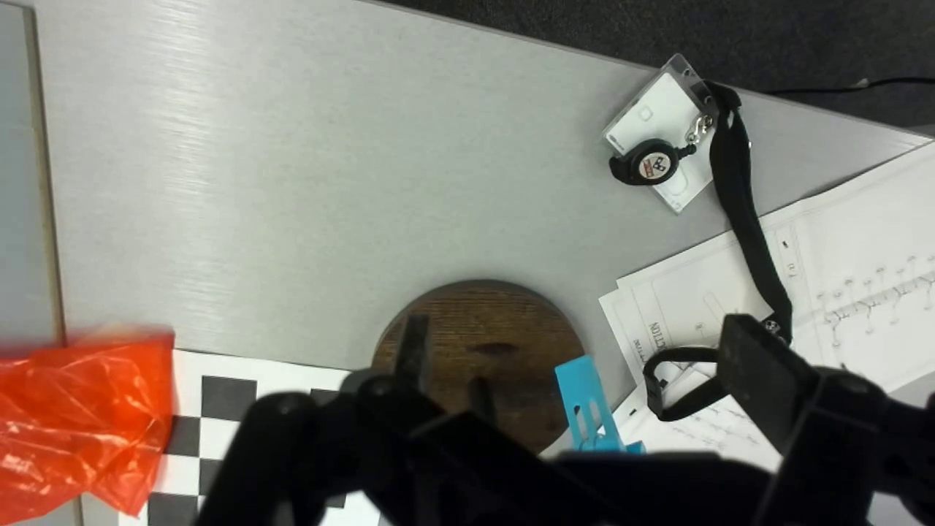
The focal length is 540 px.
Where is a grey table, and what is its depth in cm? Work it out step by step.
Pixel: (291, 183)
Edges: (49, 147), (723, 230)
Size in pixels = sqrt((723 - 49)**2 + (230 - 147)**2) = 679 px
Actual size ~ 46.0 cm
Distance = focal length * actual size / size in pixels = 540 * 46.0 / 679 = 36.6 cm
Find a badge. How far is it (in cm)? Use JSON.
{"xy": [649, 110], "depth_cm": 33.8}
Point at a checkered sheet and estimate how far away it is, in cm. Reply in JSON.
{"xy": [229, 399], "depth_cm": 41.7}
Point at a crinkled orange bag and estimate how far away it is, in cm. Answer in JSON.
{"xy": [92, 424], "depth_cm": 39.1}
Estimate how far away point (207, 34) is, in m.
0.327
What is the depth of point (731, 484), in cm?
8.9
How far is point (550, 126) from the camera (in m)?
0.354
